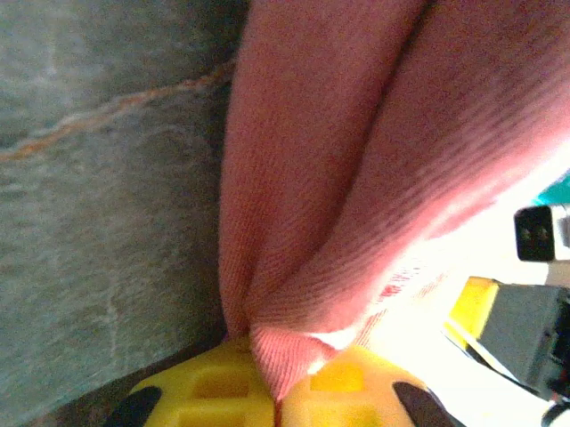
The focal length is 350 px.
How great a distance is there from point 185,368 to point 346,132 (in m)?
0.05

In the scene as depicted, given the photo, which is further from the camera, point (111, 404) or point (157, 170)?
point (111, 404)

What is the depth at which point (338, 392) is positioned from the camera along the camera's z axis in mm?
60

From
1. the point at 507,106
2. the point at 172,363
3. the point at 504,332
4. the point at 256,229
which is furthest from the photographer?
the point at 504,332

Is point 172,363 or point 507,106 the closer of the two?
point 507,106

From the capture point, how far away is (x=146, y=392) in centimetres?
6.1

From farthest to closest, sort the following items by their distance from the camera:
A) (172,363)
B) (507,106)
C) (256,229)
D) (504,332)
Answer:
(504,332) → (172,363) → (256,229) → (507,106)

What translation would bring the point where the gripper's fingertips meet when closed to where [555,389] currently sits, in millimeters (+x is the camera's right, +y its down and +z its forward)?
(162, 69, 113)

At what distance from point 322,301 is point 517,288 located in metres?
0.21

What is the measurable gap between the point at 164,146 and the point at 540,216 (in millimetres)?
294

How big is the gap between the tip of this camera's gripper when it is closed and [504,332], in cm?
17.6

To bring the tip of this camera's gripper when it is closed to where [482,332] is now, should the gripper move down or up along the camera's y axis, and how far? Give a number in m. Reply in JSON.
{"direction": "down", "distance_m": 0.035}

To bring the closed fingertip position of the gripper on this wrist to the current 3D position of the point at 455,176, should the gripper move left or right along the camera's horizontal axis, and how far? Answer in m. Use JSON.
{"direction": "right", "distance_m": 0.019}

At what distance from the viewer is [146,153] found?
44mm

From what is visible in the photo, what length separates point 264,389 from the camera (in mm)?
61

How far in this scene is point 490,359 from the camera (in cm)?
20.8

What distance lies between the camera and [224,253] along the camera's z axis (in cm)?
6.0

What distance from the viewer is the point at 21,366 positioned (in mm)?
47

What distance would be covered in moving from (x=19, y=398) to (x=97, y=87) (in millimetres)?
45

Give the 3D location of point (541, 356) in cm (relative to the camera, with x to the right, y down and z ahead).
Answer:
(15.4, 8.4, 20.4)

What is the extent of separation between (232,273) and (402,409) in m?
0.04

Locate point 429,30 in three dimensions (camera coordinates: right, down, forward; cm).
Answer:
(1.7, -2.1, 4.0)

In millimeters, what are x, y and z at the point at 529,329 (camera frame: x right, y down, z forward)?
(147, 68, 205)

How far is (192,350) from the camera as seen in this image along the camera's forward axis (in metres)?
0.08

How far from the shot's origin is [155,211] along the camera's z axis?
5.0cm

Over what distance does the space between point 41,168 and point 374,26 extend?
0.04 m

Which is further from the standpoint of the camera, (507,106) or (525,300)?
(525,300)
